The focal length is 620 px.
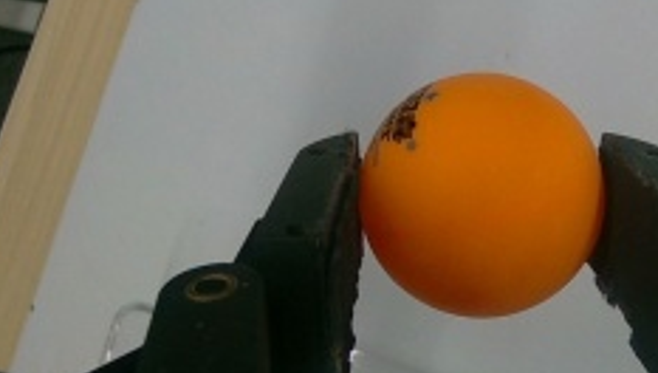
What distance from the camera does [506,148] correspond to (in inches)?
3.03

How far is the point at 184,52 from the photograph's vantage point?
394mm

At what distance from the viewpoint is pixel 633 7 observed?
0.29 m

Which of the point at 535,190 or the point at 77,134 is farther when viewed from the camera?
the point at 77,134

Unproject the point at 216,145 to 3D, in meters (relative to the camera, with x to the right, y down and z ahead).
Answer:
(-0.065, -0.025, 0.376)

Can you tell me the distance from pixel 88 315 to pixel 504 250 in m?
0.36

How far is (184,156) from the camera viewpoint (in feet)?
1.26

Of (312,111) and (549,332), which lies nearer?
(549,332)

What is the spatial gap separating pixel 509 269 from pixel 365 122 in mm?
266

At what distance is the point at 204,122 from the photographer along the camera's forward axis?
15.02 inches

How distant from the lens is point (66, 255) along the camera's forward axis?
409mm

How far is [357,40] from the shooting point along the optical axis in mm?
348

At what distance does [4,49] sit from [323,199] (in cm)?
157.5

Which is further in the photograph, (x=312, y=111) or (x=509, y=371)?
(x=312, y=111)

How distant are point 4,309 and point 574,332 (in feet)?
1.19

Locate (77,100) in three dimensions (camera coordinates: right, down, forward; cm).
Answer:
(-17.1, -6.1, 45.2)

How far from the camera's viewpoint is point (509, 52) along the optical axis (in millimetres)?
310

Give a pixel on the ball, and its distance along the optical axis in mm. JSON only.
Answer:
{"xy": [478, 193], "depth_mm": 76}
